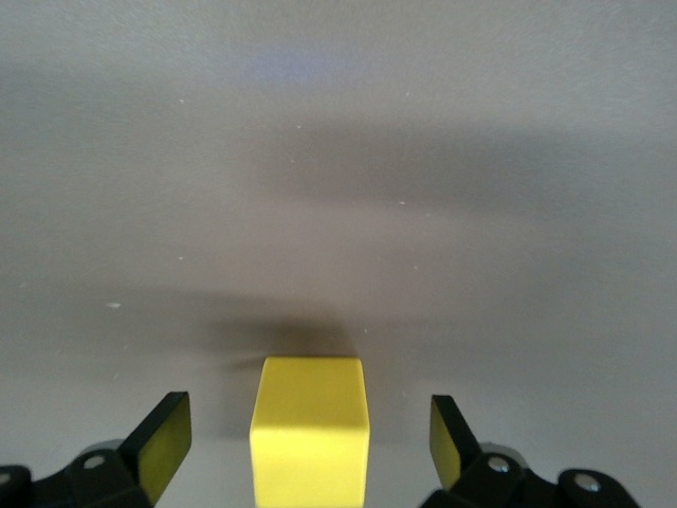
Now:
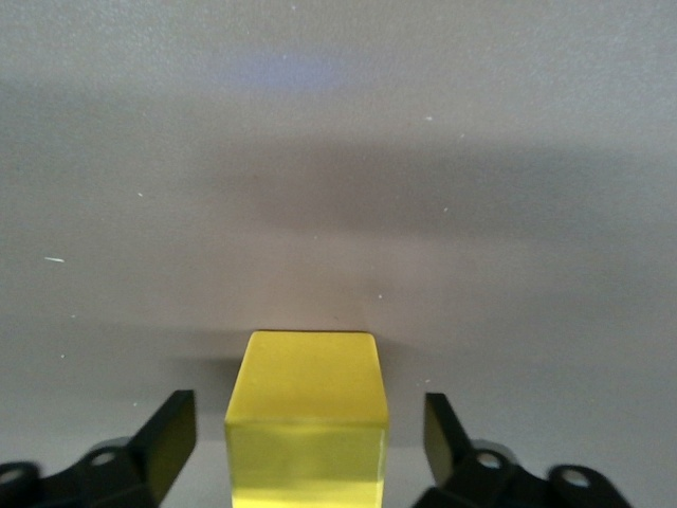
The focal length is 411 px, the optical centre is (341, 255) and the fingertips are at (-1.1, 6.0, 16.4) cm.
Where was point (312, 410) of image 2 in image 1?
[313, 425]
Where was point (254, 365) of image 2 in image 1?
[268, 387]
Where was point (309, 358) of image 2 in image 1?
[310, 380]
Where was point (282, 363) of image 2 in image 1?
[290, 385]
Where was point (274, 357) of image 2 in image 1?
[283, 380]
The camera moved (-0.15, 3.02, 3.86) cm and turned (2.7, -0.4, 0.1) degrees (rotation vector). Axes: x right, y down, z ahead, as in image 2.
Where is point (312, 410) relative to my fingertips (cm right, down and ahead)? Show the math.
Match in image 1: (313, 425)
Lens distortion: small
With the camera's turn undone = (313, 425) rotated by (-2.7, 0.4, -0.1) degrees = (316, 448)
Disparity in y = 448 − 410 = 38 px
Pixels from centre = 448 − 255 = 193 px
Depth = (focal length × move down − pixels from centre × move ahead) / disparity = (411 × 3.02 − 193 × 3.86) / 38 = (1241.22 − 744.98) / 38 = 496.24 / 38 = 13.1 cm
Right of the camera = (x − centre x) × depth / focal length = (312 − 341) × 13.1 / 411 = -0.9 cm
Down from the camera = (y − centre y) × depth / focal length = (410 − 255) × 13.1 / 411 = 4.9 cm
Offset = (right, down, depth) − fingertips = (-0.9, 4.9, 13.1) − (-1.1, 6.0, 16.4) = (0.2, -1.1, -3.3) cm
Between the fingers? maybe
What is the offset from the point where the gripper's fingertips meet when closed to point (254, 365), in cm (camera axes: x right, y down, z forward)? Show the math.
Match in image 1: (268, 387)
Lens distortion: small
With the camera's turn undone = (268, 387) rotated by (-2.7, 0.4, -0.1) degrees = (270, 409)
Disparity in y = 409 − 365 = 44 px
Pixels from centre = 409 − 255 = 154 px
Depth = (focal length × move down − pixels from centre × move ahead) / disparity = (411 × 3.02 − 154 × 3.86) / 44 = (1241.22 − 594.44) / 44 = 646.78 / 44 = 14.7 cm
Right of the camera = (x − centre x) × depth / focal length = (254 − 341) × 14.7 / 411 = -3.1 cm
Down from the camera = (y − centre y) × depth / focal length = (365 − 255) × 14.7 / 411 = 3.9 cm
Offset = (right, down, depth) − fingertips = (-3.1, 3.9, 14.7) − (-1.1, 6.0, 16.4) = (-2.0, -2.1, -1.7) cm
Between the fingers? no
